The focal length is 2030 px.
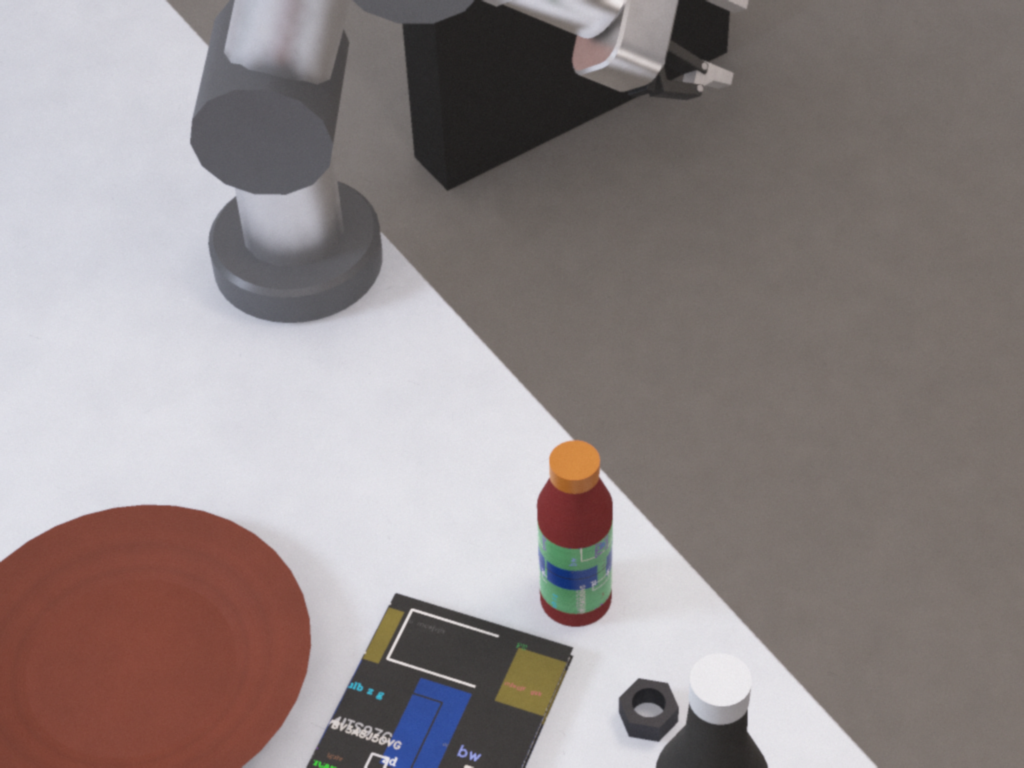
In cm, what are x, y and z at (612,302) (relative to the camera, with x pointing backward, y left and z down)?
(-242.1, -12.0, -9.7)

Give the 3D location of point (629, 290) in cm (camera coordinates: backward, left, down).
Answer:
(-243.3, -14.1, -11.2)

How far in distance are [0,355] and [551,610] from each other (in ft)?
1.496

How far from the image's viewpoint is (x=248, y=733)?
4.008ft

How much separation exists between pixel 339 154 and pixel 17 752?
1478 mm

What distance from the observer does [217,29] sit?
54.04 inches

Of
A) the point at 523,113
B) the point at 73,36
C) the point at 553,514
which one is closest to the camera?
the point at 553,514

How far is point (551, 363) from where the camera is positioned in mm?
2361

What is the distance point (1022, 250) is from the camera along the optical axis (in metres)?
2.457

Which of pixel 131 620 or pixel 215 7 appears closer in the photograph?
pixel 131 620

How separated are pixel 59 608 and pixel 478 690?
10.97 inches

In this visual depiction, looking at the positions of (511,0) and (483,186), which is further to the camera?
(483,186)

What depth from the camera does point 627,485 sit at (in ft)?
7.353

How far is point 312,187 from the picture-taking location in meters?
1.400

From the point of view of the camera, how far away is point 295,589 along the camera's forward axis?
50.54 inches

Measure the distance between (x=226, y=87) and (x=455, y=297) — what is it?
113.4 centimetres

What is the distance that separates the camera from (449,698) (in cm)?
123.9
